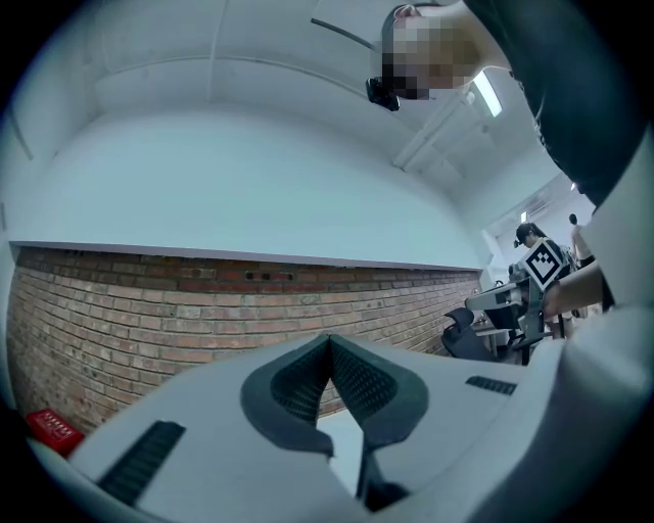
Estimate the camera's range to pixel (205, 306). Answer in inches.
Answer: Around 21.1 in
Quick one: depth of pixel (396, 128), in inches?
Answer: Around 56.8 in
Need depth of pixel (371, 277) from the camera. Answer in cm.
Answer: Around 95.9 cm
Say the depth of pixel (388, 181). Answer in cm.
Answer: Around 135.5 cm
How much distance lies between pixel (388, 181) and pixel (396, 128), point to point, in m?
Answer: Around 0.887 m
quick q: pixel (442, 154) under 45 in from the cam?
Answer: No
